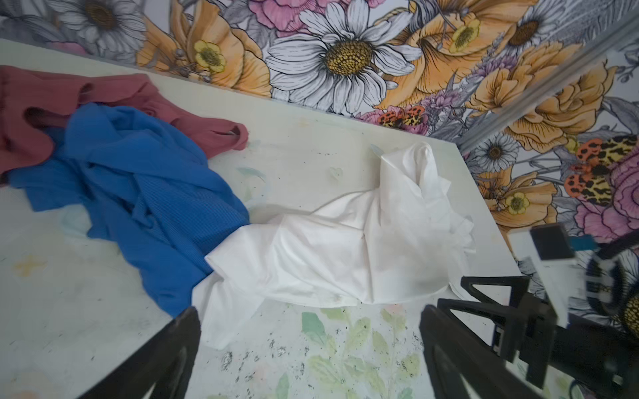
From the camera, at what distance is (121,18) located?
1.246 ft

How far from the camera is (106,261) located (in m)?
0.28

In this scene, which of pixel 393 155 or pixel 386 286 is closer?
pixel 386 286

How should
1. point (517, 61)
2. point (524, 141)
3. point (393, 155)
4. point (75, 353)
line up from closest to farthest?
point (75, 353) < point (393, 155) < point (517, 61) < point (524, 141)

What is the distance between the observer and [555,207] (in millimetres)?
602

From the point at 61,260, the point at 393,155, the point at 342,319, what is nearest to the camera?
the point at 61,260

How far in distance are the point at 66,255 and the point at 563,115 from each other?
1053 mm

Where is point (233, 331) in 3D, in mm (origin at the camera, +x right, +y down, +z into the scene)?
(-103, 171, 293)

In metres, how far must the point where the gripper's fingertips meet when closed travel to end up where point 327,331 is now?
0.29

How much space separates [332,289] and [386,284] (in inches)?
3.73

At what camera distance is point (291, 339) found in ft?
1.05

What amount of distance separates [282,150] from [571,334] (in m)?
0.45

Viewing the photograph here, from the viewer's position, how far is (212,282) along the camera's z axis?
0.931ft

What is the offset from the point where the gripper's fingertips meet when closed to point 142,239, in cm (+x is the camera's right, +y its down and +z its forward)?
(-19.4, 0.0, 16.3)

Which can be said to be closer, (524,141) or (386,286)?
(386,286)

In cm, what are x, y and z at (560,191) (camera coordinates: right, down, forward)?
(66.2, -0.3, 59.6)

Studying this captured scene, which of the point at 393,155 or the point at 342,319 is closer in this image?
the point at 342,319

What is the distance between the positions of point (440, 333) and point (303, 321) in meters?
0.29

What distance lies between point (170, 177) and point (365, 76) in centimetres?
46.4

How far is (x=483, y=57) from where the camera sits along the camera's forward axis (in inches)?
21.19

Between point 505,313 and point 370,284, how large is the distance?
0.666 feet

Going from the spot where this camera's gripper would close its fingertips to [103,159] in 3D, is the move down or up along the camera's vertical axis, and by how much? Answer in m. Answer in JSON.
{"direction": "up", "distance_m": 0.085}

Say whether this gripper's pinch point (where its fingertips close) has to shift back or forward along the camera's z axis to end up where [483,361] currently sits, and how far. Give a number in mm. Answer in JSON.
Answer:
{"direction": "back", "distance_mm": 30}

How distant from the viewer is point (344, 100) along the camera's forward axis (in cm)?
59.1

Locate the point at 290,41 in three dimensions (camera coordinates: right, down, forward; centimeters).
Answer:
(-4.4, -28.1, 44.7)

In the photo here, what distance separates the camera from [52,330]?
0.23 m

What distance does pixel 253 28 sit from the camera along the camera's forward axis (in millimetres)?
420
